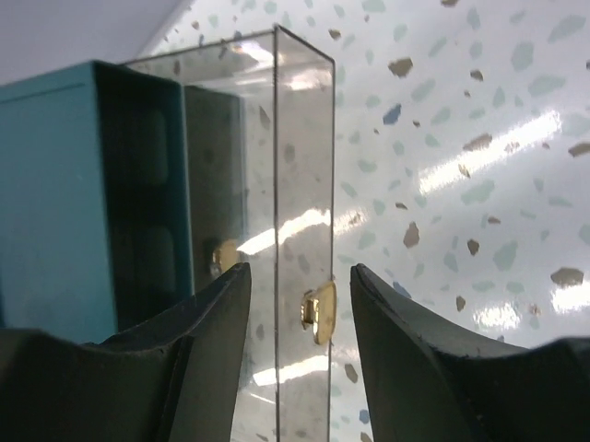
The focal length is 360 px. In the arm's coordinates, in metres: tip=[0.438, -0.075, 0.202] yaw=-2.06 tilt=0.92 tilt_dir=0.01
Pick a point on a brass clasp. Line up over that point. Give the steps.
Brass clasp: at (319, 313)
Spot straight below the gripper: (418, 229)
Error right in the image ≈ -0.027 m
Error up in the image ≈ -0.043 m
Image right, in the arm's axes = (cos(yaw), sin(yaw)) = (cos(-2.06), sin(-2.06)) = (-0.470, -0.883)
Image up, in the arm's axes = (-sin(yaw), cos(yaw)) = (0.883, -0.470)
Move = error right * image right + error up * image up = -0.027 * (-0.470, -0.883) + (-0.043) * (0.883, -0.470) = (-0.025, 0.044) m
Goal = tip + move = (0.438, -0.075) + (-0.025, 0.044) = (0.413, -0.031) m
Length of the move = sqrt((-0.025)^2 + 0.044^2) = 0.051 m
Lined up already (within 0.02 m)? 0.051 >= 0.02, so no
